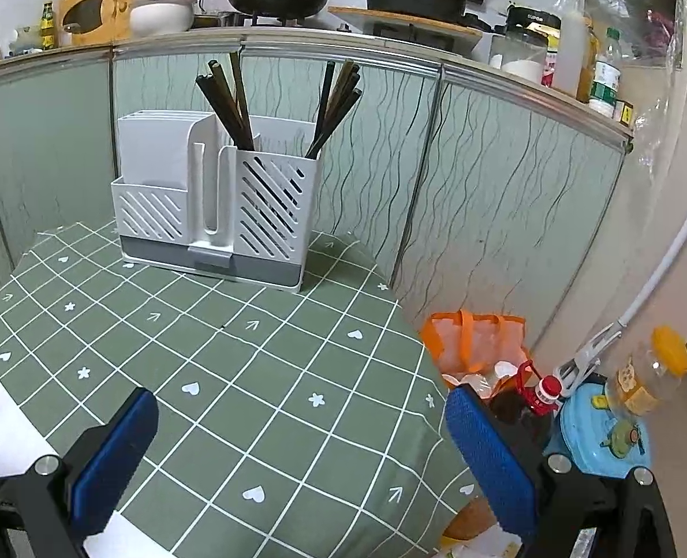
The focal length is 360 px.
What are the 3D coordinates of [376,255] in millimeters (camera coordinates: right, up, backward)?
(81, 58, -872)

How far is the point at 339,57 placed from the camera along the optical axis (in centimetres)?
64.8

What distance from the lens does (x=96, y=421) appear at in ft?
0.736

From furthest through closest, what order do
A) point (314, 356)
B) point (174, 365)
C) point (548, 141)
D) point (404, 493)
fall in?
point (548, 141)
point (314, 356)
point (174, 365)
point (404, 493)

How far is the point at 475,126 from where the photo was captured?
64.0 cm

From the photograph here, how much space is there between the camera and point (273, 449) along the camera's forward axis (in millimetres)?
251

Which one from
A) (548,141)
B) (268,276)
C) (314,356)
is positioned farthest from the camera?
(548,141)

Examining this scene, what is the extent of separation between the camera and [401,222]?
2.645 ft

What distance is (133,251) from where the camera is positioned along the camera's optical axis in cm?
39.3

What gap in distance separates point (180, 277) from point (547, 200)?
0.718 m

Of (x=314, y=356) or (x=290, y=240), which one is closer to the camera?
(x=314, y=356)

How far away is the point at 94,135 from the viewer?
803 mm

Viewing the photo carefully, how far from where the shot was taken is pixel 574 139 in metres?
0.588

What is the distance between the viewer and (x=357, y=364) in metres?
0.342

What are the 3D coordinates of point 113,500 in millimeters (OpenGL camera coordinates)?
(-57, -57, -63)

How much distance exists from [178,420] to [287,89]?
2.338 ft

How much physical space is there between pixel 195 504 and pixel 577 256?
2.823 feet

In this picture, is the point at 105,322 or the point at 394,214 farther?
the point at 394,214

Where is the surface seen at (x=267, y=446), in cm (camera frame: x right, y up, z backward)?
(-5.7, -13.1, -25.2)

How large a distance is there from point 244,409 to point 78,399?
0.506ft

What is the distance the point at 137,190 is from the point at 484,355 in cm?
72.1

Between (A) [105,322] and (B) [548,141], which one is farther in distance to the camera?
(B) [548,141]

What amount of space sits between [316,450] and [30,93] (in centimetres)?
99.0
